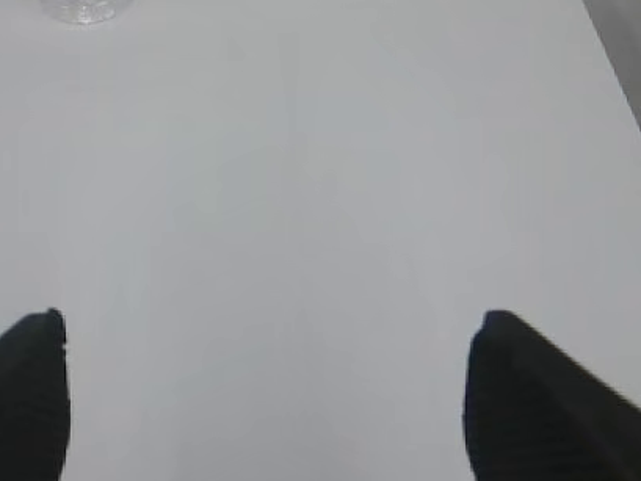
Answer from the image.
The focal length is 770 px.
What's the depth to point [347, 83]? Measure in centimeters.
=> 44.7 centimeters.
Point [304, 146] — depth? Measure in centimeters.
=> 41.8 centimeters.
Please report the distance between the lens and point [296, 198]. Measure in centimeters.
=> 39.8 centimeters.
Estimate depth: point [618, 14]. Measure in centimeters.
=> 75.4 centimeters.
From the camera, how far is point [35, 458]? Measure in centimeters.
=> 10.0 centimeters.
